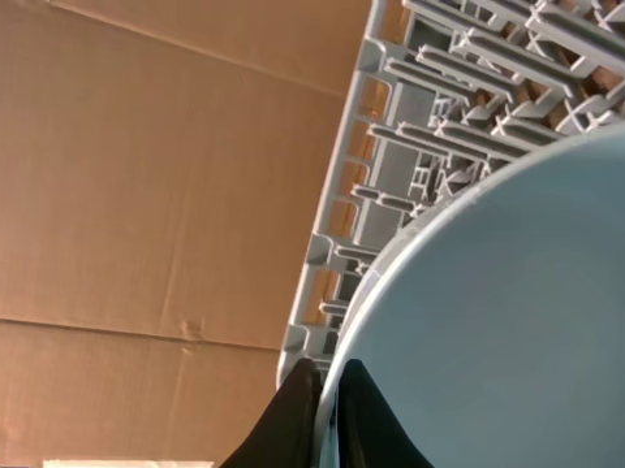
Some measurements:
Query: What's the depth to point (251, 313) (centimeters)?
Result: Approx. 62.1 cm.
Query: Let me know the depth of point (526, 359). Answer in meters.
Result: Approx. 0.126 m.
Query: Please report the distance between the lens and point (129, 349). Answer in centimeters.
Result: Approx. 58.7 cm.
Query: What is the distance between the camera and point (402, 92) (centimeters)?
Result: Approx. 40.1 cm.
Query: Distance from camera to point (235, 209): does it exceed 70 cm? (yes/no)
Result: No.
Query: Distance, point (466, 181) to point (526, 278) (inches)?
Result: Approx. 9.5 in.
